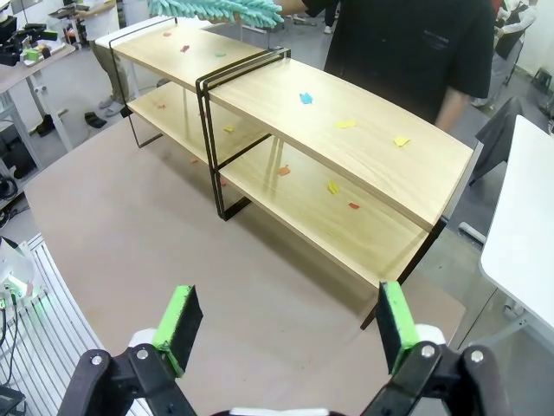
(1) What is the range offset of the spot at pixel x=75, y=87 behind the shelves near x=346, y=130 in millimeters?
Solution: It's 2142 mm farther away.
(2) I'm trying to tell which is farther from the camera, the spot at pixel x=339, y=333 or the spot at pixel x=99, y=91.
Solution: The spot at pixel x=99, y=91 is deeper.
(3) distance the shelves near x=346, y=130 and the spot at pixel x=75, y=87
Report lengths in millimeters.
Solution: Best guess: 3274 mm.
